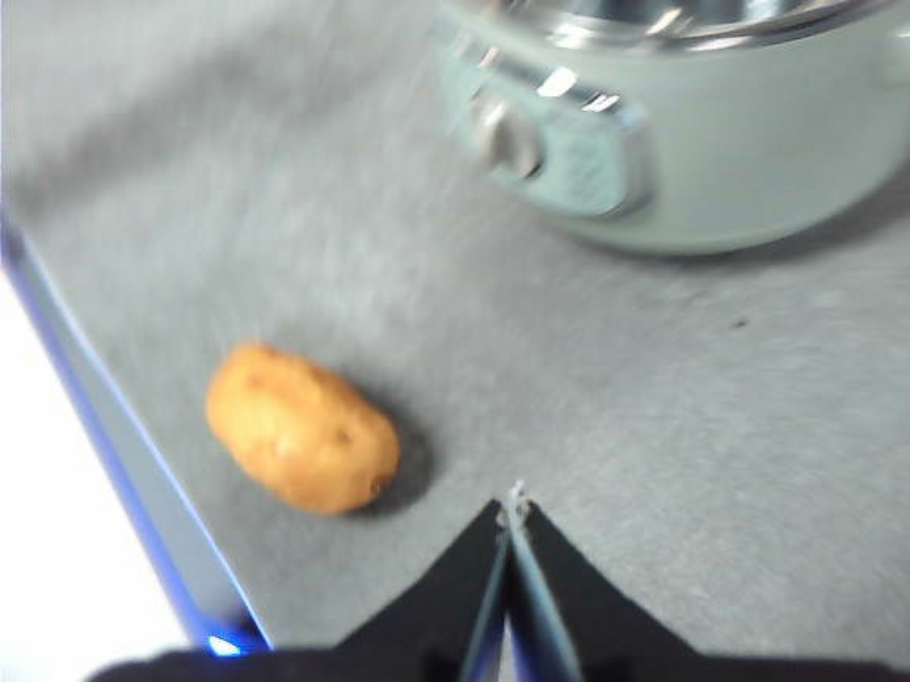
<question>To crop the blue strip at (109, 458) out of this picture while leaving the potato at (304, 430) in, which edge, right or left, should the crop come from?</question>
<answer>left</answer>
<question>To narrow the gap between the blue strip at (109, 458) and the potato at (304, 430) by nudging only the potato at (304, 430), which side of the potato at (304, 430) do you touch, left or right, in the camera's view?</question>
<answer>right</answer>
<question>If the robot was trying to centre the pot at (741, 142), did its aim overshoot to the left?</question>
<answer>yes</answer>
<question>Turning the camera which way, right or left, would succeed in moving the pot at (741, 142) toward the centre of the frame?</question>
<answer>right</answer>
